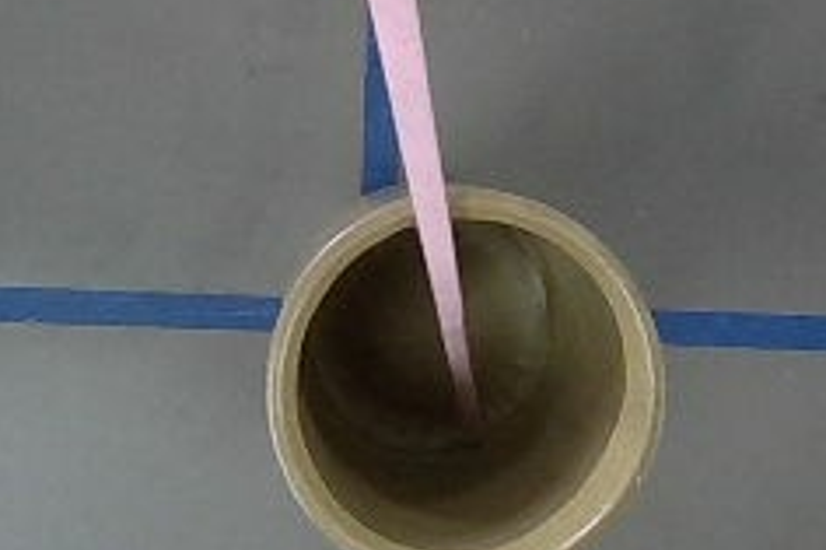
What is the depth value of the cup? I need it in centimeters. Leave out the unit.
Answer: 39.0
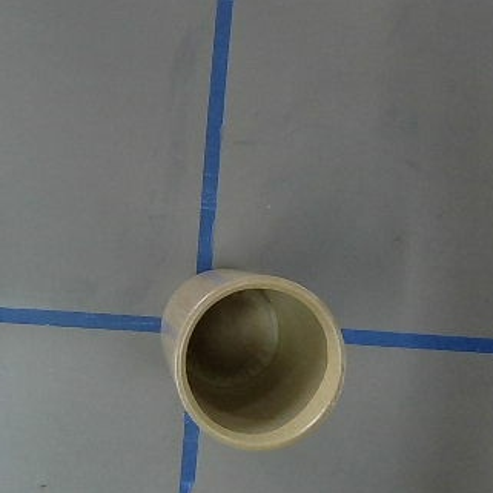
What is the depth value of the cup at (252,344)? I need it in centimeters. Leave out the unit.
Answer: 45.0
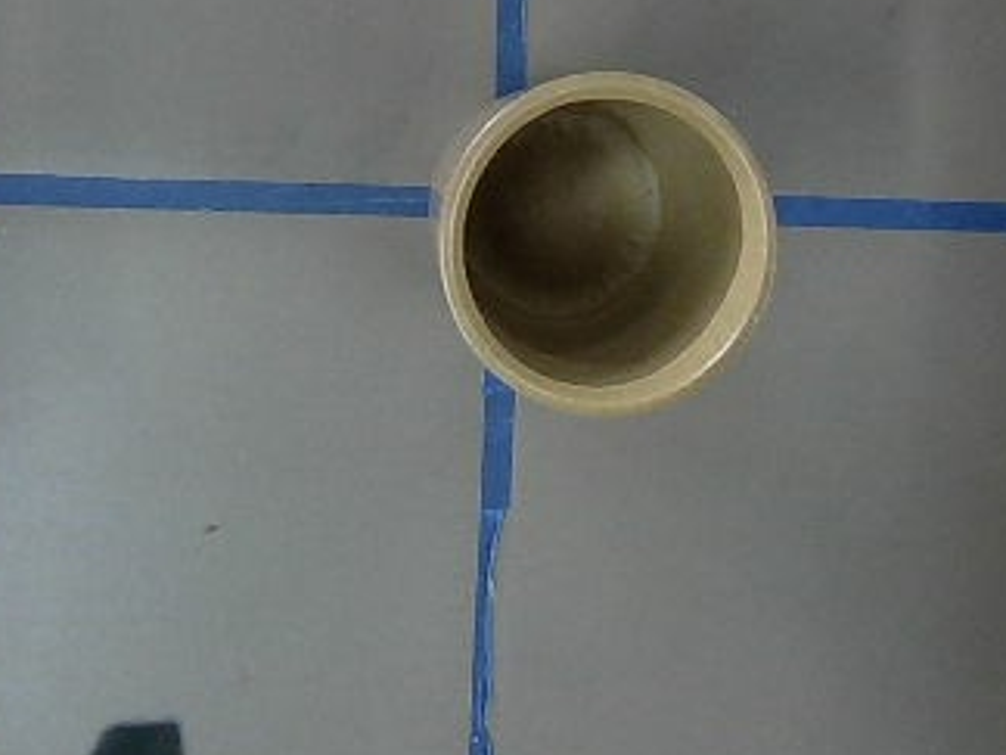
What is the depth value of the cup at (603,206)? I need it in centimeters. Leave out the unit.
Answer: 45.9
